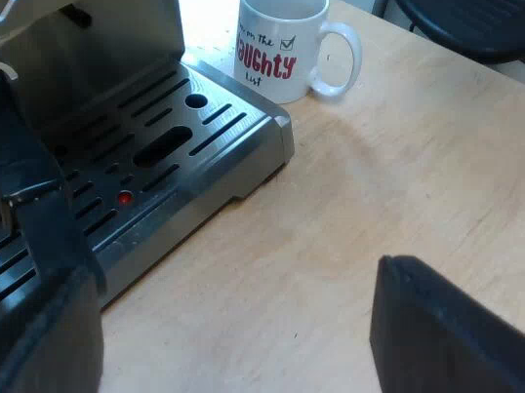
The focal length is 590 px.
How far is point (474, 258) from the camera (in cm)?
45.8
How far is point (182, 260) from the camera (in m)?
0.441
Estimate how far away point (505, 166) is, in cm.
53.0
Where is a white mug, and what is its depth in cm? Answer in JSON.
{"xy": [285, 24], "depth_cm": 50.6}
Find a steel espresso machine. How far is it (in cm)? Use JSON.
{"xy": [72, 144], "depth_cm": 44.1}
